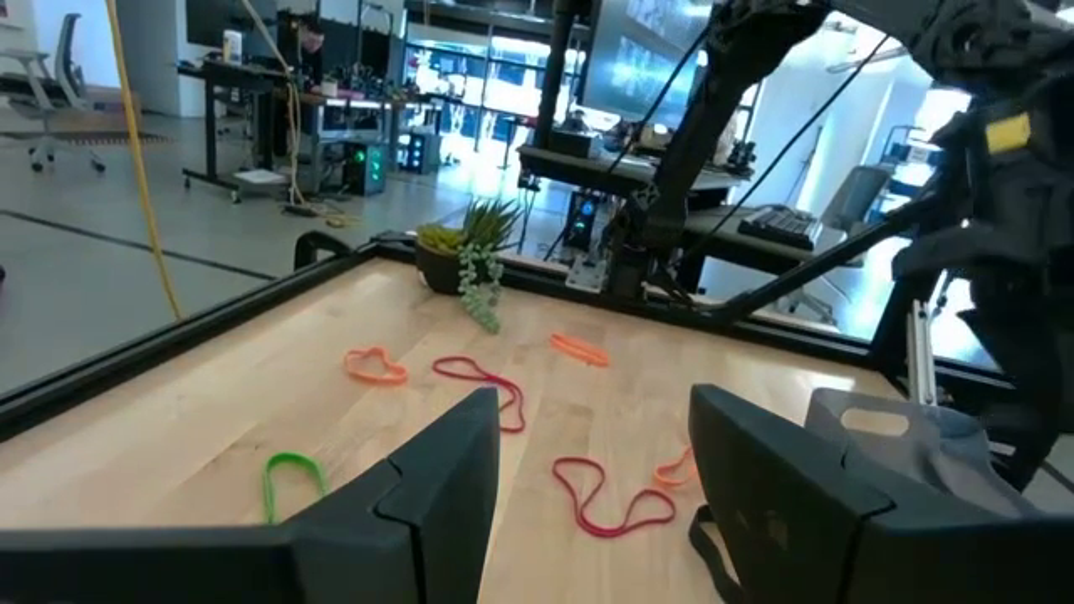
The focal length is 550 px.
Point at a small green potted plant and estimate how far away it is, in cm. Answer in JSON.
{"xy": [460, 267], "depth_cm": 66.8}
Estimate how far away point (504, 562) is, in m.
0.308
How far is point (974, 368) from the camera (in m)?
0.742
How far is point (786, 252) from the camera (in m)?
1.103
